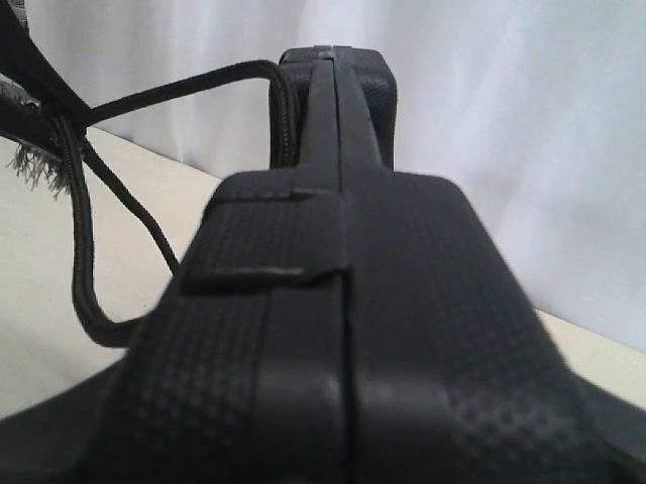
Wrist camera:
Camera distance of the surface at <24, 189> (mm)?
506 mm
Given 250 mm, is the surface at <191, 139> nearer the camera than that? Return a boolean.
false
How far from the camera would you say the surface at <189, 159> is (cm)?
63.6 cm
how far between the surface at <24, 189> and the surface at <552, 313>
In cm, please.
55.3 cm
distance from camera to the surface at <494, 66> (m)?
0.457 m
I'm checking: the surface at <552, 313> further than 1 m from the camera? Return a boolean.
false
